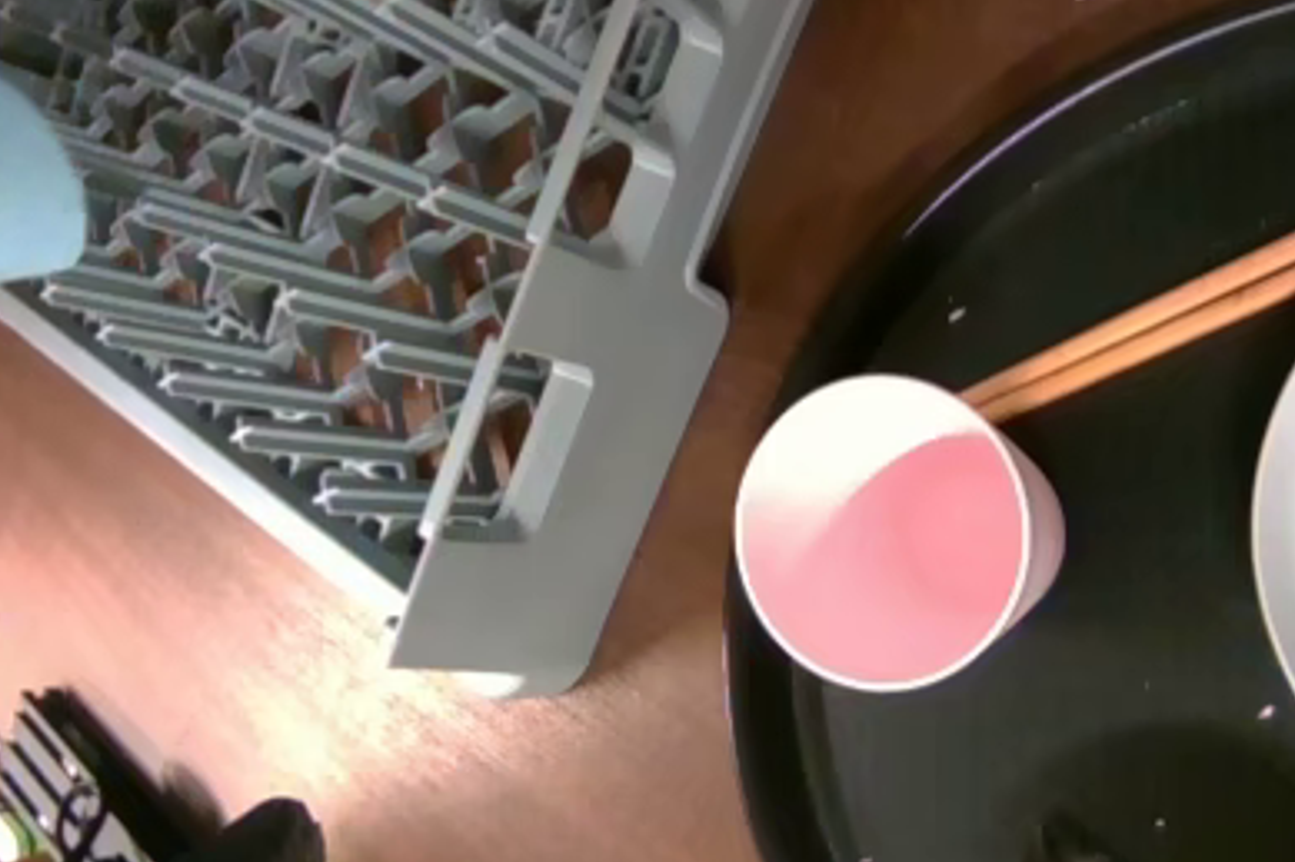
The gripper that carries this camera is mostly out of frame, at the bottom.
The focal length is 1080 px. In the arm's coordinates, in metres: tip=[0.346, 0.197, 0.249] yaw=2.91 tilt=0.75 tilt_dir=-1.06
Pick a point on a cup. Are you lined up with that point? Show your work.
Cup: at (903, 544)
Where the gripper would land if it went straight down: (1134, 660)
Error right in the image ~ -0.054 m
Error up in the image ~ 0.032 m
Image right, in the arm's axes = (cos(yaw), sin(yaw)) = (cos(2.91), sin(2.91)) = (-0.973, 0.230)
Image up, in the arm's axes = (-sin(yaw), cos(yaw)) = (-0.230, -0.973)
Move = error right * image right + error up * image up = -0.054 * (-0.973, 0.230) + 0.032 * (-0.230, -0.973) = (0.045, -0.044) m
Target = tip + move = (0.346, 0.197) + (0.045, -0.044) = (0.391, 0.153) m
Length of the move = sqrt(0.045**2 + (-0.044)**2) = 0.063 m
Lined up (within 0.02 m)? 0.063 >= 0.02, so no
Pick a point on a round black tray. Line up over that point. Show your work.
Round black tray: at (1123, 717)
Where the gripper would land if it went straight down: (1134, 660)
Error right in the image ~ -0.004 m
Error up in the image ~ -0.016 m
Image right, in the arm's axes = (cos(yaw), sin(yaw)) = (cos(2.91), sin(2.91)) = (-0.973, 0.230)
Image up, in the arm's axes = (-sin(yaw), cos(yaw)) = (-0.230, -0.973)
Move = error right * image right + error up * image up = -0.004 * (-0.973, 0.230) + (-0.016) * (-0.230, -0.973) = (0.008, 0.015) m
Target = tip + move = (0.346, 0.197) + (0.008, 0.015) = (0.354, 0.212) m
Length of the move = sqrt(0.008**2 + 0.015**2) = 0.017 m
Lined up before the move (within 0.02 m)? 0.017 < 0.02, so yes
